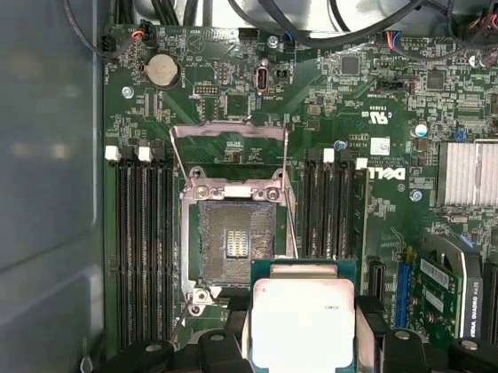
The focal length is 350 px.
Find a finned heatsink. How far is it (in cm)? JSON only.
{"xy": [475, 174], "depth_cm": 23.3}
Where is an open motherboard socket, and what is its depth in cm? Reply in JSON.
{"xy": [235, 244], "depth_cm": 23.8}
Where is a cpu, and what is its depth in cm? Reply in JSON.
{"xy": [302, 324], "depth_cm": 14.1}
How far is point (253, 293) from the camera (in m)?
0.14
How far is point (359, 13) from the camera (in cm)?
24.8
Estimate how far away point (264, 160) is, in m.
0.24
